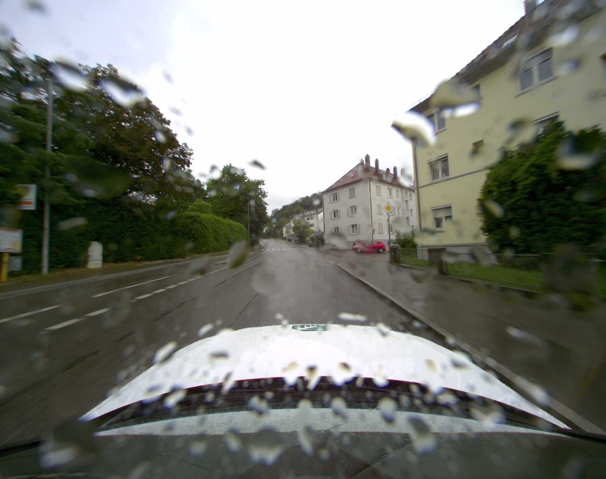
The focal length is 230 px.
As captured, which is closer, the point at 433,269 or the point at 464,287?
the point at 464,287

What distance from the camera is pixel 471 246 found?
11414mm

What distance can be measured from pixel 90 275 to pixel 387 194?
33.7 metres

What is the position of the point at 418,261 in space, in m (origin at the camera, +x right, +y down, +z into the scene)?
(5.30, 1.08, 10.85)

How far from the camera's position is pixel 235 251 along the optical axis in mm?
29445

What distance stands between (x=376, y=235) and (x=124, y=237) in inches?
1099

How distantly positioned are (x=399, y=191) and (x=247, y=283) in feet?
113

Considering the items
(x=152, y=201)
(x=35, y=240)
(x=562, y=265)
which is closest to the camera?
(x=562, y=265)

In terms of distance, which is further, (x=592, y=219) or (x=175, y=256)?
(x=175, y=256)

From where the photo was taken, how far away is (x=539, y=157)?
242 inches

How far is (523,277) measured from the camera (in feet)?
16.5

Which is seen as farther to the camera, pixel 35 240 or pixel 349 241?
pixel 349 241

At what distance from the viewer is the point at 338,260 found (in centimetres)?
1633

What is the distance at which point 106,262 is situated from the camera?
12.4 m

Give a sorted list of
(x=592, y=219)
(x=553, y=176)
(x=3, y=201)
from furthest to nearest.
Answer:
(x=3, y=201) → (x=553, y=176) → (x=592, y=219)

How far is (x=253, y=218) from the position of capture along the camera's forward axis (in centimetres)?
4028

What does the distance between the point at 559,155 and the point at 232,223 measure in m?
30.1

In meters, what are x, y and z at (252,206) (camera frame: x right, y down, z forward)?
(-10.37, -5.96, 42.81)

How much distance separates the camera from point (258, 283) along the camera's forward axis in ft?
26.5

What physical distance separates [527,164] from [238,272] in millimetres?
11378

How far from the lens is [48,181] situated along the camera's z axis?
882 centimetres

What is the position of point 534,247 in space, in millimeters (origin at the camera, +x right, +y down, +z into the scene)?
(6444, 262, 6441)

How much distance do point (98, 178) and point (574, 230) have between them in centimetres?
1733
